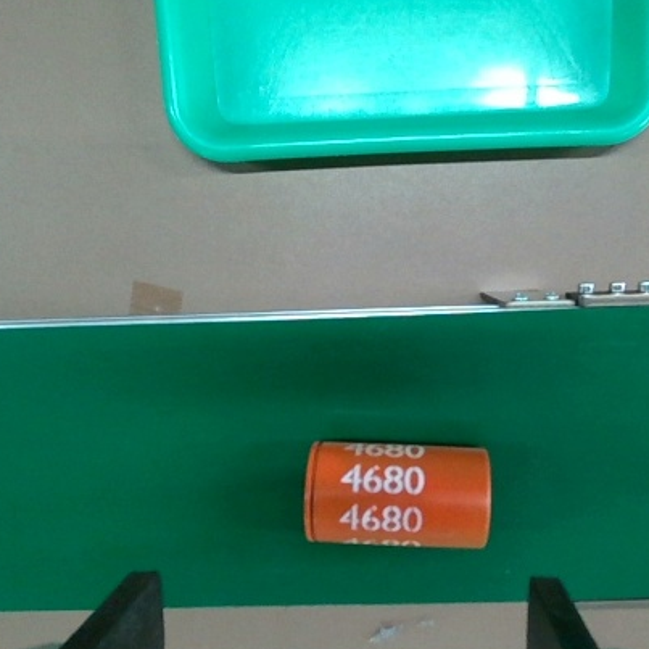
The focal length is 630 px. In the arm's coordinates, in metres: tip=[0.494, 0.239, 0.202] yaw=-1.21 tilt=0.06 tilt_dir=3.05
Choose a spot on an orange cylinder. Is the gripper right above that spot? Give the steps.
Orange cylinder: at (400, 495)
Spot straight below the gripper: (371, 463)
Error right in the picture ≈ 0.012 m
Error up in the picture ≈ -0.011 m
Picture right, in the arm's axes = (cos(yaw), sin(yaw)) = (cos(-1.21), sin(-1.21)) = (0.353, -0.936)
Picture up, in the arm's axes = (-sin(yaw), cos(yaw)) = (0.936, 0.353)
Move = error right · picture right + error up · picture up = 0.012 · (0.353, -0.936) + (-0.011) · (0.936, 0.353) = (-0.006, -0.015) m
New position = tip + move = (0.494, 0.239) + (-0.006, -0.015) = (0.488, 0.224) m
Distance to move = √((-0.006)² + (-0.015)²) = 0.016 m
Lined up (within 0.02 m)? 0.016 < 0.02, so yes
